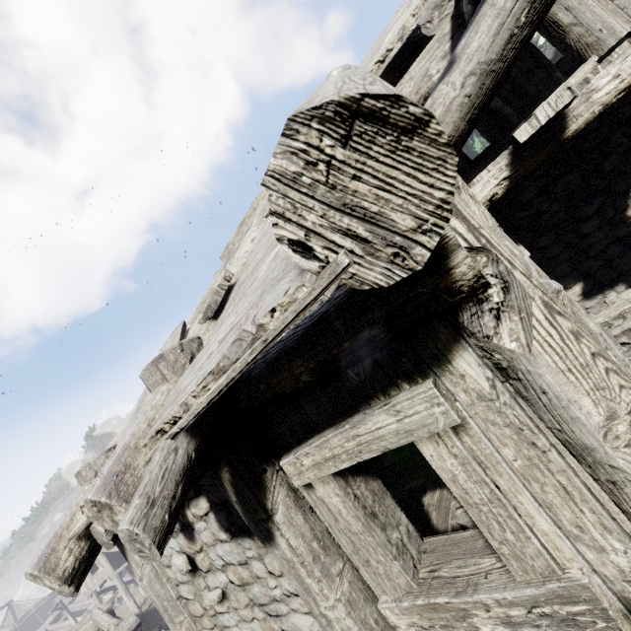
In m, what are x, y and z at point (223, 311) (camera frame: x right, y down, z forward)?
(-0.85, -0.04, 2.90)

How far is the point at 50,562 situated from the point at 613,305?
785cm

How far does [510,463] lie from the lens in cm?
163

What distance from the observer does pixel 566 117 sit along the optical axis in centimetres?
287

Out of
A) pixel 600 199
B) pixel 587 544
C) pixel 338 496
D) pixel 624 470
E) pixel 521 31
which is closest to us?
pixel 624 470

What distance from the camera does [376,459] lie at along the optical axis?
677cm

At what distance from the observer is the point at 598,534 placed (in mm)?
1526

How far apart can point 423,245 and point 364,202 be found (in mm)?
220

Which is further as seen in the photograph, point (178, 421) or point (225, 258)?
point (225, 258)

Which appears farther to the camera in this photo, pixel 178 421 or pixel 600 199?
pixel 600 199

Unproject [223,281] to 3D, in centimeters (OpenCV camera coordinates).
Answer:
(-91, -33, 310)

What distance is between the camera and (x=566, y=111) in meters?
2.87

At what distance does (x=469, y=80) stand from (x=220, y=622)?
6.08 meters

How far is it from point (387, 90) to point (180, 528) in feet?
13.3

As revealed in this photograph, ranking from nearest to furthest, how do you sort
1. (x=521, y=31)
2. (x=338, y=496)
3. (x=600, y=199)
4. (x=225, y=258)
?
(x=338, y=496) → (x=521, y=31) → (x=600, y=199) → (x=225, y=258)

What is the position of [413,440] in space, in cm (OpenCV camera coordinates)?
(54, 69, 175)

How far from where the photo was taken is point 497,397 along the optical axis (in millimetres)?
1572

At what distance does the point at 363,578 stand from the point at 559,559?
1356mm

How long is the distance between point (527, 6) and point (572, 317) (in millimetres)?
3075

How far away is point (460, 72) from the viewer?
120 inches

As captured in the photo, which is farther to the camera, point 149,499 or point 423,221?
point 149,499

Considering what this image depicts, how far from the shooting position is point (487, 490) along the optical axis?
169 centimetres

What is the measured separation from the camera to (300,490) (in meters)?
2.46
